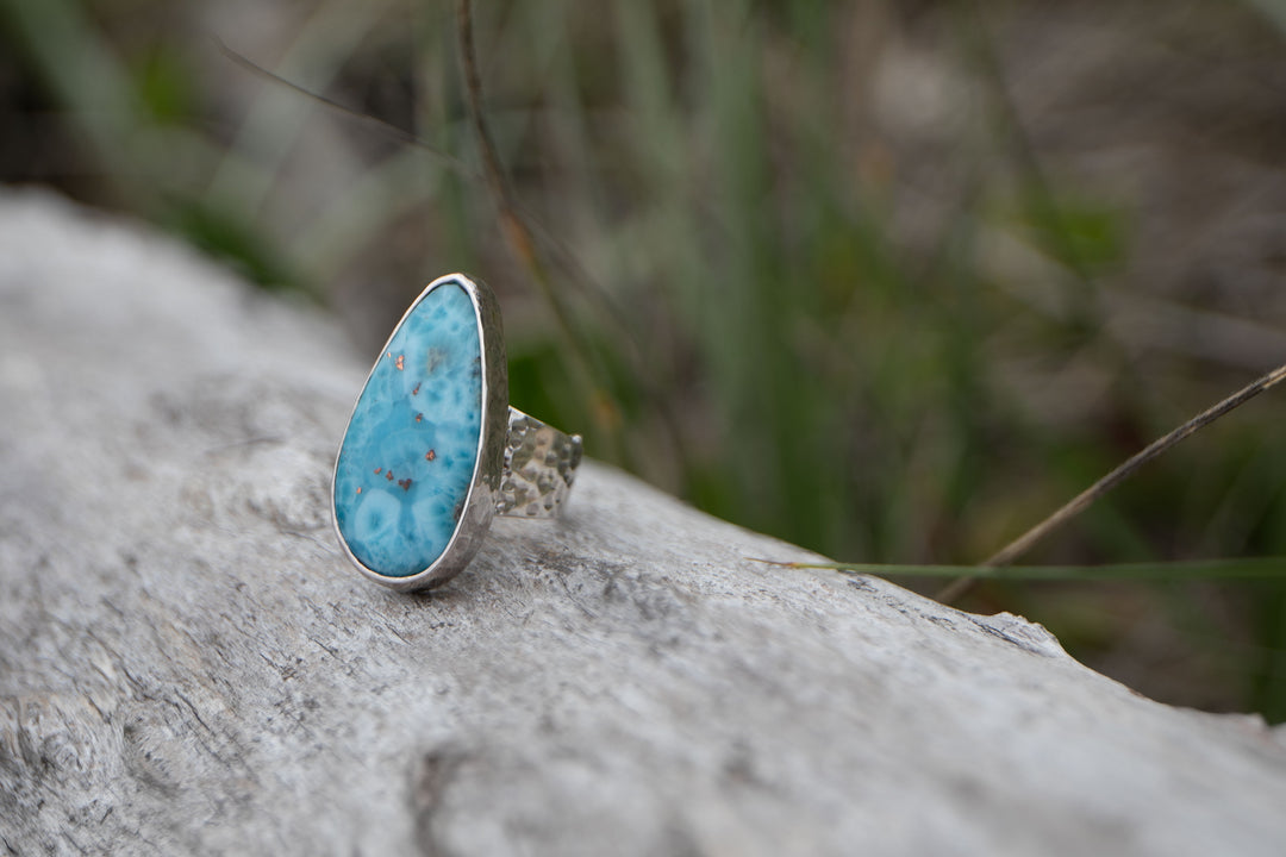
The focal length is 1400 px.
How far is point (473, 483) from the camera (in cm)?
12.5
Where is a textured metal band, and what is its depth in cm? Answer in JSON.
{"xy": [536, 468], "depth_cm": 13.6}
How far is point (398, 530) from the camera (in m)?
0.126
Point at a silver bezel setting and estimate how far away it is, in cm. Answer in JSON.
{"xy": [485, 451], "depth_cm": 12.6}
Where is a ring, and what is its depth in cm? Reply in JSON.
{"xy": [441, 443], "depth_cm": 12.9}
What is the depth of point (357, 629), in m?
0.122
